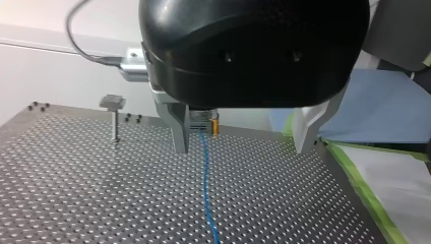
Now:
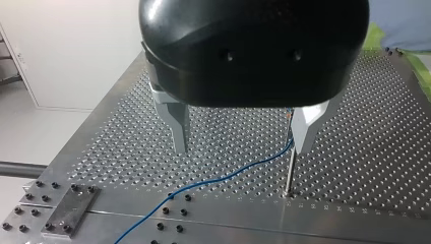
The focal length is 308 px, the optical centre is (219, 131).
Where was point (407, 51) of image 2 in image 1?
[330, 141]
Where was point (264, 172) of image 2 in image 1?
out of view
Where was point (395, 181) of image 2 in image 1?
out of view
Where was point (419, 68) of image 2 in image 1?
[345, 162]
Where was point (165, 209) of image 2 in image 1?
out of view
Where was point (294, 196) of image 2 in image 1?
out of view
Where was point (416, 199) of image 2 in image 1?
out of view
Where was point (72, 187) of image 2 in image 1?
out of view
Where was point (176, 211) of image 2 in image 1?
out of view
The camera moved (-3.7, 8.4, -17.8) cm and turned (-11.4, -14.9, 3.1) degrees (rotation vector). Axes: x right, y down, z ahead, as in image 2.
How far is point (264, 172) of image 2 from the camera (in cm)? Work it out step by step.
Match in image 1: out of view, so can't triangulate
Depth ≈ 56.9 cm
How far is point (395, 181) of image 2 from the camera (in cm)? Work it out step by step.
Match in image 1: out of view, so can't triangulate
Depth ≈ 54.3 cm
